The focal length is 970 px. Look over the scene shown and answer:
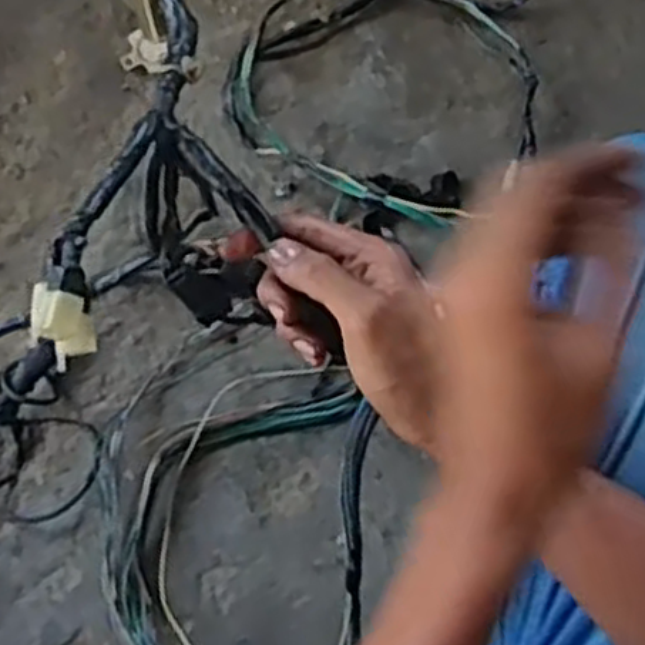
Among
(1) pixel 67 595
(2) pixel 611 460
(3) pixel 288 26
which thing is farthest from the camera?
(3) pixel 288 26

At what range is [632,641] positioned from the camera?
1.563 ft

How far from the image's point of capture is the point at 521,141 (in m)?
0.857

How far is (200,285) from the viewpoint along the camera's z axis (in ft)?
1.829

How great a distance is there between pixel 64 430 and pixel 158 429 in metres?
0.082

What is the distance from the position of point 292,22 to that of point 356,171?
0.171m

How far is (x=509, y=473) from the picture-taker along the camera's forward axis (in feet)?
1.199

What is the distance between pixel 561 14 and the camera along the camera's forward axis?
0.895 meters

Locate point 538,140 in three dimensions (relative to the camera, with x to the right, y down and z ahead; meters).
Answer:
(0.201, -0.170, 0.872)

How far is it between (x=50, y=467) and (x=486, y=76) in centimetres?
51.9

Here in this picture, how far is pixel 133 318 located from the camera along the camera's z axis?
0.867 metres

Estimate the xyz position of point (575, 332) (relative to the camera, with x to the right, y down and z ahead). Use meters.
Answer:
(0.093, 0.004, 0.350)

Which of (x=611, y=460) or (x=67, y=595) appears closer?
(x=611, y=460)

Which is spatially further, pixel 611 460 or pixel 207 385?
pixel 207 385

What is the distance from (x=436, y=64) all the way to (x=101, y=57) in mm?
319

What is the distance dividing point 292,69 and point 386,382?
1.670 feet

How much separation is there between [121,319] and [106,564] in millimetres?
200

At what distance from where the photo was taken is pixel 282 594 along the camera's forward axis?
815 mm

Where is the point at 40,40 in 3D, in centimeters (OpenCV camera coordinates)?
(-26.9, -27.3, 94.4)

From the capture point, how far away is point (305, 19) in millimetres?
919

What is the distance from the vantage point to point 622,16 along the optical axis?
894mm

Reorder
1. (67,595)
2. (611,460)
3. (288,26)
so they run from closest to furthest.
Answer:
(611,460) < (67,595) < (288,26)
